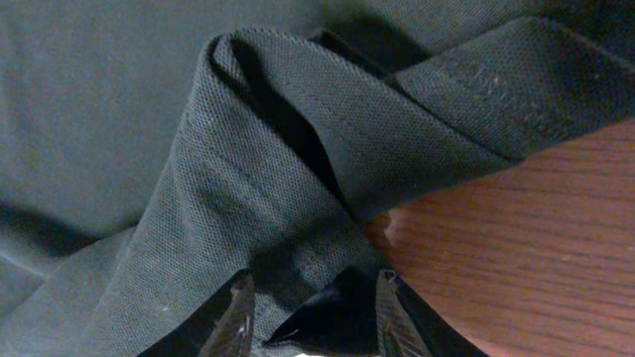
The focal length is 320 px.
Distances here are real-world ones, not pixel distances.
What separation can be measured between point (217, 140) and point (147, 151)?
7.7 centimetres

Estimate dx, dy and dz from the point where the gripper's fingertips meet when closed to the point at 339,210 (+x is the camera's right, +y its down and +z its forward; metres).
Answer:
(0.008, -0.025, 0.001)

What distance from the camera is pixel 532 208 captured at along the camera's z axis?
98mm

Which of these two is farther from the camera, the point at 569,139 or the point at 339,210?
the point at 339,210

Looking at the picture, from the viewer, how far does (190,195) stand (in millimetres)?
89

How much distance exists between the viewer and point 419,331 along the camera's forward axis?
60 mm

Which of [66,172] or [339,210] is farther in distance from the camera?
[66,172]

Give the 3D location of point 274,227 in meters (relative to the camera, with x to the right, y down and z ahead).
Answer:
(-0.012, 0.015, 0.094)

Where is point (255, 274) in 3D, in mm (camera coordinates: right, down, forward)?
(-18, 29, 95)

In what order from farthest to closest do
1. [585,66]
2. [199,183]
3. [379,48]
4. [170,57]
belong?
[170,57] > [379,48] > [199,183] > [585,66]

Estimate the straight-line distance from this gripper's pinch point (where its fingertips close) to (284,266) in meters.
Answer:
0.012

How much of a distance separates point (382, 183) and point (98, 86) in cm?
14.4

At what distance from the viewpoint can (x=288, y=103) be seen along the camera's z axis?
0.091 meters

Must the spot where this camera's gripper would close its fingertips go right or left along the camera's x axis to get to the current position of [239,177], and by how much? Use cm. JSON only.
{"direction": "left", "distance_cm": 2.0}

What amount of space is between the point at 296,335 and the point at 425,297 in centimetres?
4.5

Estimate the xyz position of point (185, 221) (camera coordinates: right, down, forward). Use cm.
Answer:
(-3.7, 1.3, 9.2)

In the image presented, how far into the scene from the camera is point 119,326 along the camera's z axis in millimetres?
106

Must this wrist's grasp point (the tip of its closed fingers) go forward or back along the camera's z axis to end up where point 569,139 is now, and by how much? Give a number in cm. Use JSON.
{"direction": "back", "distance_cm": 2.0}

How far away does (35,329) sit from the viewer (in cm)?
13.8

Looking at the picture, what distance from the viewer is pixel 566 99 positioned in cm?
6.9

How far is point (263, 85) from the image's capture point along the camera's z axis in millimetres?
87

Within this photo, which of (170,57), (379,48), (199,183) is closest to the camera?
(199,183)

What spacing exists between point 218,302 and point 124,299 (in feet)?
0.171

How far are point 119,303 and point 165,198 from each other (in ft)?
0.136

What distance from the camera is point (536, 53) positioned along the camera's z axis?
67mm

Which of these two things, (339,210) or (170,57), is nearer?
(339,210)
